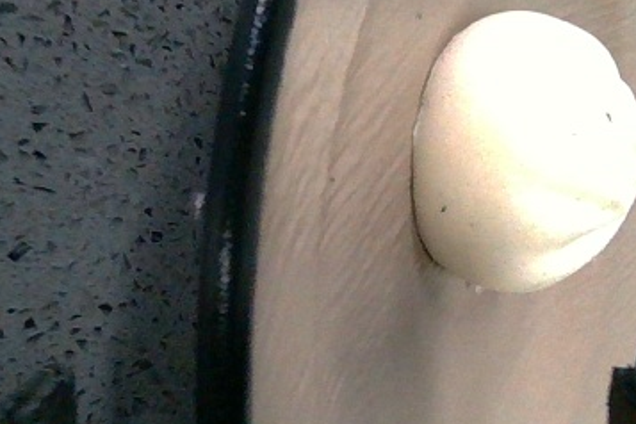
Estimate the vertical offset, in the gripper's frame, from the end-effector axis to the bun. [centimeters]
1.9 centimetres up
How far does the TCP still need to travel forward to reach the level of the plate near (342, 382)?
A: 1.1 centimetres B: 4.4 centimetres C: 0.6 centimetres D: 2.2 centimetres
D
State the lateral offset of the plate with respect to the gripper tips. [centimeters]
0.5 centimetres to the right
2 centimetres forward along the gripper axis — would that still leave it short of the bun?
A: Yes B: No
A
